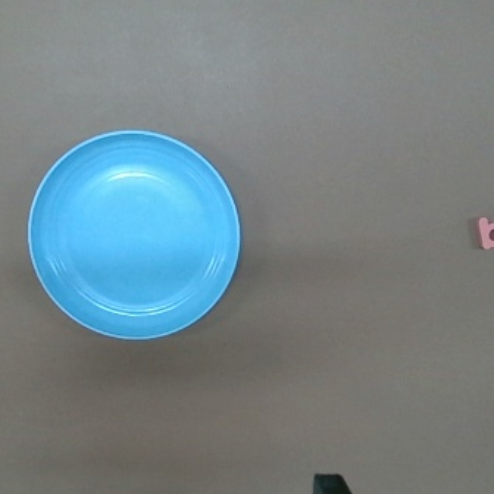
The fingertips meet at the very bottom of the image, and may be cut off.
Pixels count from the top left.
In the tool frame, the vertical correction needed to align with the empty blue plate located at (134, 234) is 6 centimetres up.
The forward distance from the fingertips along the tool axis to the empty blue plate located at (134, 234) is 39 centimetres.
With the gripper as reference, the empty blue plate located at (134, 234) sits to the left.
